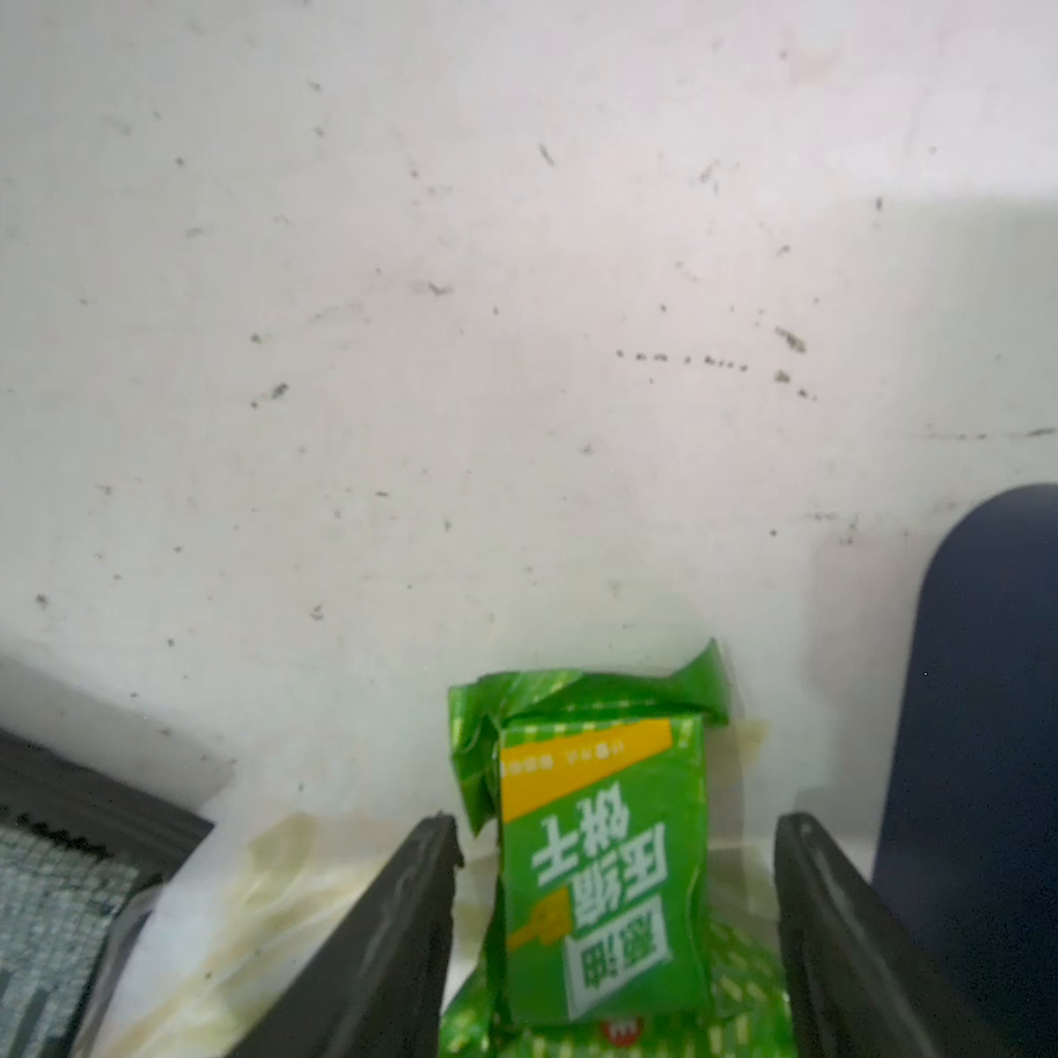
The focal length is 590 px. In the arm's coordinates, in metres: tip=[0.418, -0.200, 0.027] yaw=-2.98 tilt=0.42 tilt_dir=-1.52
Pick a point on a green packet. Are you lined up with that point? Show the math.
Green packet: at (577, 751)
Where the gripper would land: (615, 850)
Offset right in the picture ≈ -0.005 m
Offset up in the picture ≈ 0.018 m
Picture right, in the arm's axes = (cos(yaw), sin(yaw)) = (cos(-2.98), sin(-2.98)) = (-0.987, -0.161)
Picture up, in the arm's axes = (-sin(yaw), cos(yaw)) = (0.161, -0.987)
Move = offset right × picture right + offset up × picture up = -0.005 × (-0.987, -0.161) + 0.018 × (0.161, -0.987) = (0.008, -0.017) m
Target = tip + move = (0.418, -0.200) + (0.008, -0.017) = (0.426, -0.217) m
Length of the move = √(0.008² + (-0.017)²) = 0.019 m
Lined up (within 0.02 m)? 0.019 < 0.02, so yes
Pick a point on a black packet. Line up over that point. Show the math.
Black packet: at (7, 865)
Where the gripper would land: (615, 850)
Offset right in the picture ≈ -0.091 m
Offset up in the picture ≈ 0.002 m
Picture right, in the arm's axes = (cos(yaw), sin(yaw)) = (cos(-2.98), sin(-2.98)) = (-0.987, -0.161)
Picture up, in the arm's axes = (-sin(yaw), cos(yaw)) = (0.161, -0.987)
Move = offset right × picture right + offset up × picture up = -0.091 × (-0.987, -0.161) + 0.002 × (0.161, -0.987) = (0.090, 0.013) m
Target = tip + move = (0.418, -0.200) + (0.090, 0.013) = (0.508, -0.187) m
Length of the move = √(0.090² + 0.013²) = 0.091 m
Already lined up (within 0.02 m)? 0.091 ≥ 0.02, so no
